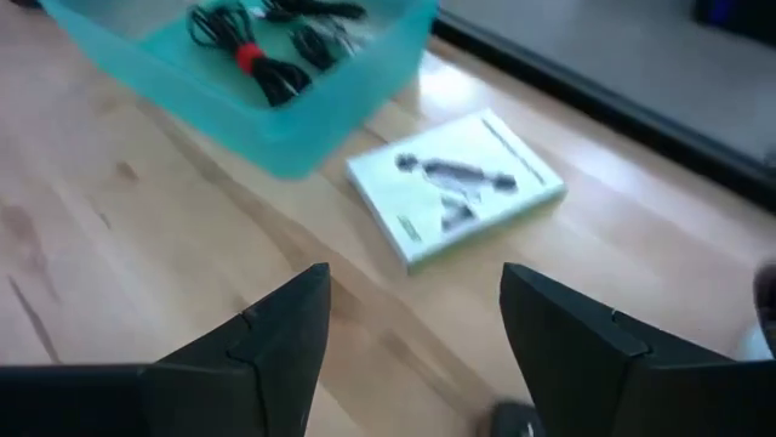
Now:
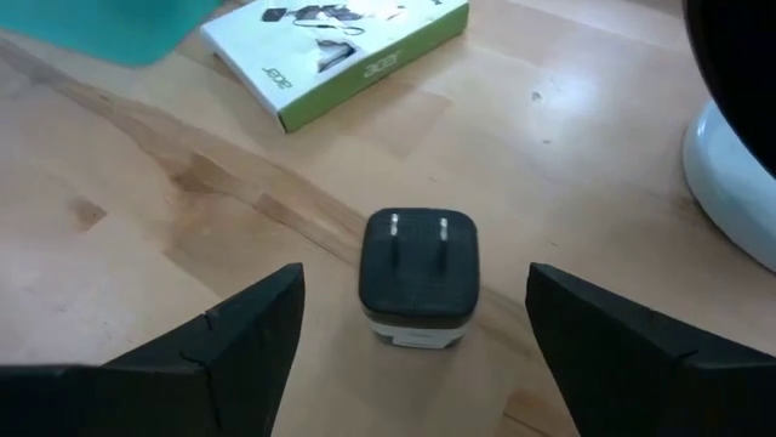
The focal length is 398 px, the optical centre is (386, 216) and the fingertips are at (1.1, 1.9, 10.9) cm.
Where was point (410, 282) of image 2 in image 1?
out of view
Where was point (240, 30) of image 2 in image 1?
[381, 175]
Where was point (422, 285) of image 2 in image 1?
out of view
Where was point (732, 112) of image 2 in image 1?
out of view
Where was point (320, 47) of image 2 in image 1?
[444, 205]
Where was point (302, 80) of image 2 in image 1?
[430, 236]
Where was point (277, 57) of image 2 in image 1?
[409, 208]
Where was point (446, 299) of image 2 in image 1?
out of view
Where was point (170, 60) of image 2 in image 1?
[312, 179]
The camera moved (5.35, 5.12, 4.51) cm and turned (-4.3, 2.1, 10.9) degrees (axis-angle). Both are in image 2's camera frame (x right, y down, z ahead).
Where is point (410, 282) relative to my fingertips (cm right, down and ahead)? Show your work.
In image 1: out of view, so can't triangulate
Depth ≈ 10.1 cm
Right of the camera = (x - centre x) * depth / focal length = (410 - 386) * 10.1 / 398 = 0.6 cm
Down from the camera = (y - centre y) * depth / focal length = (282 - 216) * 10.1 / 398 = 1.7 cm
Offset = (right, down, depth) - fingertips = (0.6, 1.7, 10.1) - (1.1, 1.9, 10.9) = (-0.5, -0.2, -0.8) cm
Between the fingers? yes
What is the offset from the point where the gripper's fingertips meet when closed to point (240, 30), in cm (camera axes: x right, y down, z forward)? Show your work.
In image 1: (381, 175)
Lens distortion: small
Corrected for the turn = (381, 175) rotated by (4.3, -2.1, -10.9) degrees = (356, 148)
Shift in y = 148 - 30 = 118 px
Pixels from centre = 148 - 216 = -68 px
Depth = (focal length * move down - pixels from centre * move ahead) / shift = (398 * 5.12 - (-68) * 4.51) / 118 = (2037.76 - (-306.68)) / 118 = 2344.44 / 118 = 19.9 cm
Right of the camera = (x - centre x) * depth / focal length = (240 - 386) * 19.9 / 398 = -7.3 cm
Down from the camera = (y - centre y) * depth / focal length = (30 - 216) * 19.9 / 398 = -9.3 cm
Offset = (right, down, depth) - fingertips = (-7.3, -9.3, 19.9) - (1.1, 1.9, 10.9) = (-8.4, -11.2, 9.0) cm
Between the fingers? no
